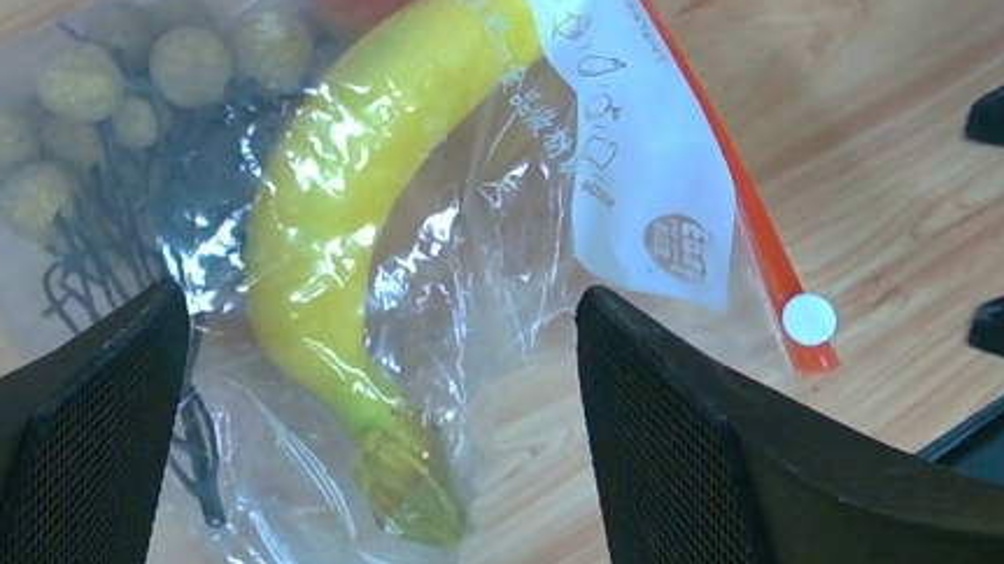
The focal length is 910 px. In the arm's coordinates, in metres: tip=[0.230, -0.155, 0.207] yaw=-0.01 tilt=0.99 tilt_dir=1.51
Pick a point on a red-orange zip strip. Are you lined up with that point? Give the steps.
Red-orange zip strip: pixel (816, 360)
Where the gripper would land if it went straight down: (359, 307)
Offset right in the image ≈ 0.141 m
Offset up in the image ≈ -0.016 m
Image right, in the arm's axes = (cos(yaw), sin(yaw)) = (cos(-0.01), sin(-0.01)) = (1.000, -0.010)
Image up, in the arm's axes = (-sin(yaw), cos(yaw)) = (0.010, 1.000)
Move = offset right · image right + offset up · image up = 0.141 · (1.000, -0.010) + (-0.016) · (0.010, 1.000) = (0.141, -0.017) m
Goal = tip + move = (0.230, -0.155) + (0.141, -0.017) = (0.371, -0.172) m
Length of the move = √(0.141² + (-0.017)²) = 0.142 m
Lined up (within 0.02 m)? 0.142 ≥ 0.02, so no
